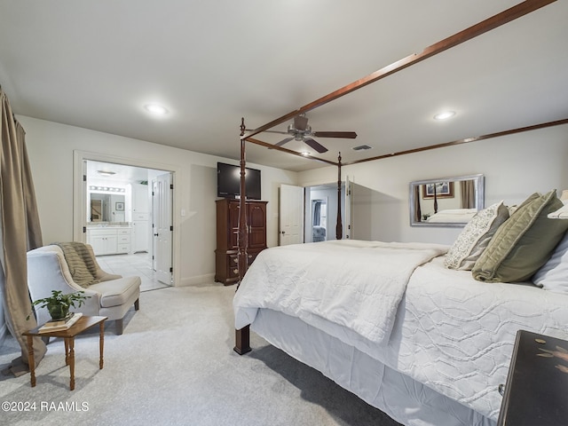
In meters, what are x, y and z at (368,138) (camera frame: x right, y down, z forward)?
(1.23, -1.08, 3.48)

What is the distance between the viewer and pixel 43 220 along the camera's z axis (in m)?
2.94

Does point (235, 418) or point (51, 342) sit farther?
point (51, 342)

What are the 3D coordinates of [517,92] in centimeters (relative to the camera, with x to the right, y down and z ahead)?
(214, -110, 218)

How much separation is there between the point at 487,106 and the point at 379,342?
2690mm

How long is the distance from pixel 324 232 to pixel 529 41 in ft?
21.2

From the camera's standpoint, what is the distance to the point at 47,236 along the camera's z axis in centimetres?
297

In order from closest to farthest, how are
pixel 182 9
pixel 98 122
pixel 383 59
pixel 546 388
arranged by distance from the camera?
pixel 546 388 < pixel 182 9 < pixel 383 59 < pixel 98 122

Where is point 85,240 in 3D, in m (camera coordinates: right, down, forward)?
(-2.71, 0.37, 3.26)

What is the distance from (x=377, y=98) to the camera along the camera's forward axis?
7.68ft

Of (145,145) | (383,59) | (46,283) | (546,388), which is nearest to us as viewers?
(546,388)

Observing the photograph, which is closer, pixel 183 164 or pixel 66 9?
pixel 66 9

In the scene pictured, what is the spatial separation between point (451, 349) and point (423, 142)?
3396 millimetres

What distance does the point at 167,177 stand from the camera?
422 cm

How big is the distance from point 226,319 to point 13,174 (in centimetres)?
237

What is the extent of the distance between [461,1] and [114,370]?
330 centimetres

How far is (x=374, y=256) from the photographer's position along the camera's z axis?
5.29 ft

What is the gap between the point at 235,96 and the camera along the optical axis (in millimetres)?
2320

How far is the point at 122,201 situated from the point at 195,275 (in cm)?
538

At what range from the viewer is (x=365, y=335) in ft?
4.00

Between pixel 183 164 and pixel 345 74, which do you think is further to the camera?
pixel 183 164

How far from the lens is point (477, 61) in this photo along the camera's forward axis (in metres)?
1.77

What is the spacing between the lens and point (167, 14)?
4.61 ft
